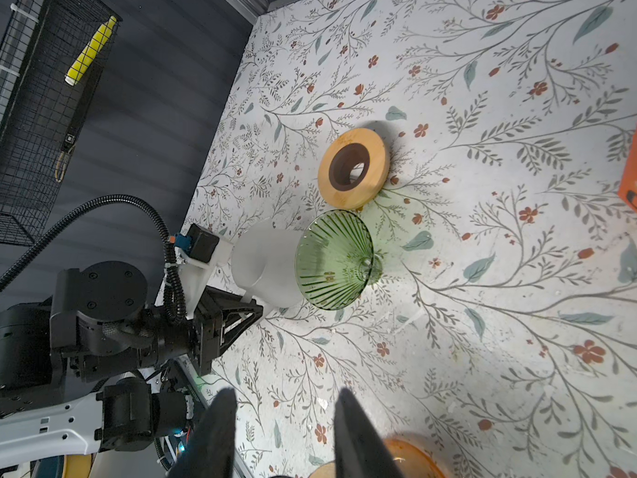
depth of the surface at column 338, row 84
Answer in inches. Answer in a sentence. The distance from the camera to the surface at column 338, row 84 is 18.9 inches.
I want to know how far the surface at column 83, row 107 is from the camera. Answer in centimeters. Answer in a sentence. The range from the camera to the surface at column 83, row 107 is 43.4 centimeters.
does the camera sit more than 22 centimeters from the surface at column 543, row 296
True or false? True.
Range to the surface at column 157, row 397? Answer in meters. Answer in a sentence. In this image, the depth of the surface at column 157, row 397 is roughly 0.492 meters.
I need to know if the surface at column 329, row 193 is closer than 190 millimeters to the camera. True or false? False.
